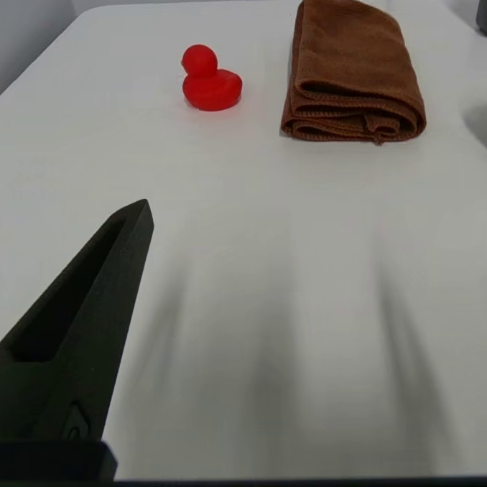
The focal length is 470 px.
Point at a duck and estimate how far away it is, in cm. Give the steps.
Pixel: (211, 80)
Edge pixels: (181, 58), (231, 107)
Apparent span = sqrt((231 - 181)^2 + (107 - 58)^2) = 70 px
Physical span ≈ 5.1 cm
Depth = focal length * physical span / apparent span = 470 * 5.1 / 70 = 34.2 cm
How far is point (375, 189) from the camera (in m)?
0.289
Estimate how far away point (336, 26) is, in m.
0.393
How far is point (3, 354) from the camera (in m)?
0.074
